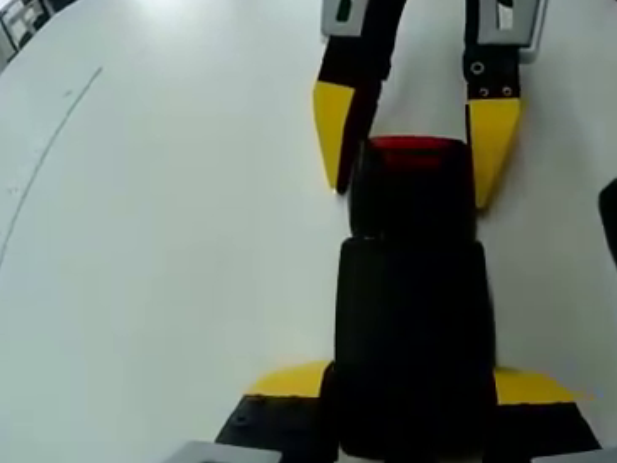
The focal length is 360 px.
Which object lies further away from the lens, point <209, 108> or point <140, 265>? Tell me briefly. Answer: That's point <209, 108>.
what depth is point <565, 79> at
Answer in centimetres. Tell me briefly. Answer: It's 17.1 cm away.
Estimate the depth separation of point <187, 137> relative to point <162, 452>. Answer in centimetres. Tell me briefly. Answer: Close to 8.3 cm.
Camera distance of point <219, 123>? Answer in centimetres. Tell me briefly. Answer: Approximately 21.1 cm.
